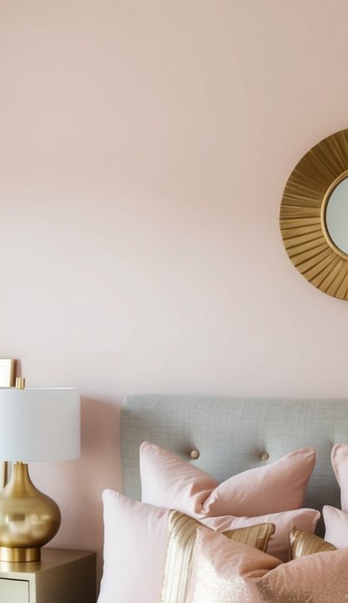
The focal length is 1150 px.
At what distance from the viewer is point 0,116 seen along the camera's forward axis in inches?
155

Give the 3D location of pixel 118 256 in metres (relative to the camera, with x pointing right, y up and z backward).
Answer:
(-0.18, 0.14, -3.74)

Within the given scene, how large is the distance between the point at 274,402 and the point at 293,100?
0.90 m

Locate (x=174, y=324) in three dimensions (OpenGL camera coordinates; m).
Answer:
(0.00, -0.07, -3.65)

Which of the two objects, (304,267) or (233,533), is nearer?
(233,533)

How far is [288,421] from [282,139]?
0.85 metres

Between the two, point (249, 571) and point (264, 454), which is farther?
point (264, 454)

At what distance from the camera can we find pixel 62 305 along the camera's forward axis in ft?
12.5

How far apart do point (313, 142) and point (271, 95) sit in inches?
7.9

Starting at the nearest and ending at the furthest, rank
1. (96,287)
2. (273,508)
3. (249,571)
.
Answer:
1. (249,571)
2. (273,508)
3. (96,287)

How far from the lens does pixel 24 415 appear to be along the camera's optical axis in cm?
340

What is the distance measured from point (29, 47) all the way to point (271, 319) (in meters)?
1.24

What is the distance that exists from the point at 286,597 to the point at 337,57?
165 cm

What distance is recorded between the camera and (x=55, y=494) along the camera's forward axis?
381cm

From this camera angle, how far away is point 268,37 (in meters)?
3.56

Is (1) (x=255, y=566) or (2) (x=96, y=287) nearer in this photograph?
(1) (x=255, y=566)

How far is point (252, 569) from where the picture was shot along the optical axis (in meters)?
2.67

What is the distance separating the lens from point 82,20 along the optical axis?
3821 millimetres

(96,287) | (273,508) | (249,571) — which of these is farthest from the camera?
(96,287)

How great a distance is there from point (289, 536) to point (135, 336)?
98 centimetres

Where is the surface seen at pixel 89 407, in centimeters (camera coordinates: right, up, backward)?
(-28, -35, -377)

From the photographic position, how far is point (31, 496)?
3.52m

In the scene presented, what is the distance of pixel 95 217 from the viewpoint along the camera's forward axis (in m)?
3.78
